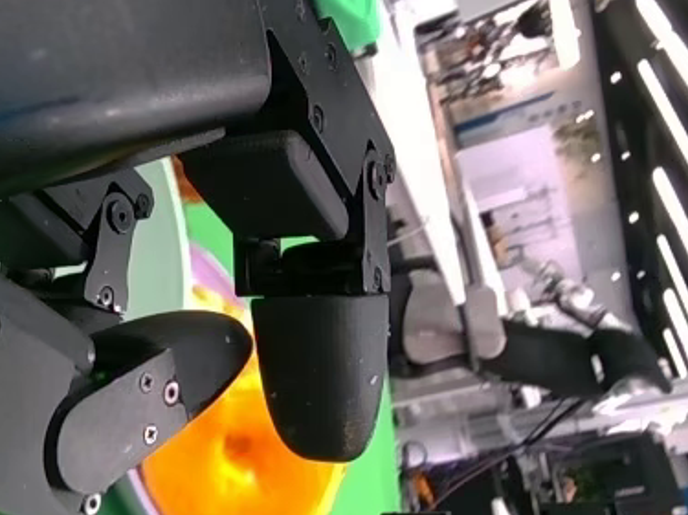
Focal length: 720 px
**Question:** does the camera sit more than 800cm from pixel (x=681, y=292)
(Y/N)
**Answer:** N

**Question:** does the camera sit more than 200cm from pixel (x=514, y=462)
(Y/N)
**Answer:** Y

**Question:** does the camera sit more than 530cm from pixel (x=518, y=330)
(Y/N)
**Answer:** N

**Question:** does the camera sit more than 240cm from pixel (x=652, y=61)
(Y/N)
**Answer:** Y

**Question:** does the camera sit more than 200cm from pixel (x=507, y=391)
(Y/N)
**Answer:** Y

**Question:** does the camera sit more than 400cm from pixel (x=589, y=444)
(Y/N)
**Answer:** N

